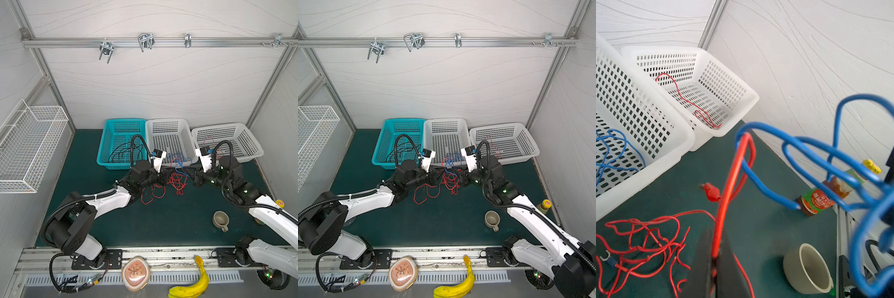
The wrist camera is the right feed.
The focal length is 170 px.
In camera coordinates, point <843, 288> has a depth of 40.5 centimetres.
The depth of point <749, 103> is 49.4 centimetres.
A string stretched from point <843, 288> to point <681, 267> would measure 35.4 centimetres.
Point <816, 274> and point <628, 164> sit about 38.5 centimetres from each other.
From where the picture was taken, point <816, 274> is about 34.5 centimetres away.
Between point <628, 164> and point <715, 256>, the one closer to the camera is point <715, 256>.
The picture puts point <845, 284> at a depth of 41.4 centimetres.
